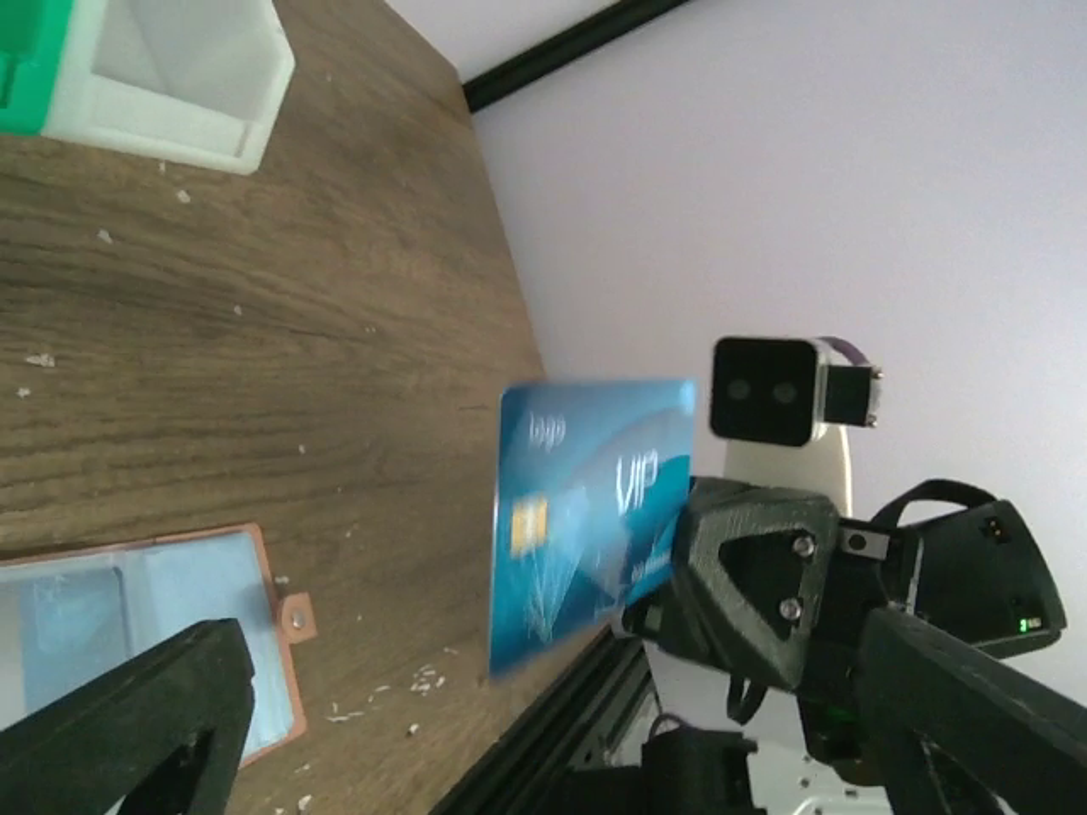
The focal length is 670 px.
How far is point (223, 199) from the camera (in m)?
0.39
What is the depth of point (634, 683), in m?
0.75
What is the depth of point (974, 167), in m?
0.68
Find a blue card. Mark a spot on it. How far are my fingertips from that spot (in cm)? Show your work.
Where the fingertips would meet: pixel (554, 655), depth ≈ 9.5 cm
Blue card: pixel (595, 454), depth ≈ 13.9 cm
Forward = object depth − fingertip depth = 13.9 − 9.5 = 4.4 cm
Right of the fingertips ≈ 0.9 cm
Down from the fingertips ≈ -2.6 cm
Distance = √(forward² + right² + down²) = √(4.4² + 0.9² + (-2.6)²) = 5.2 cm
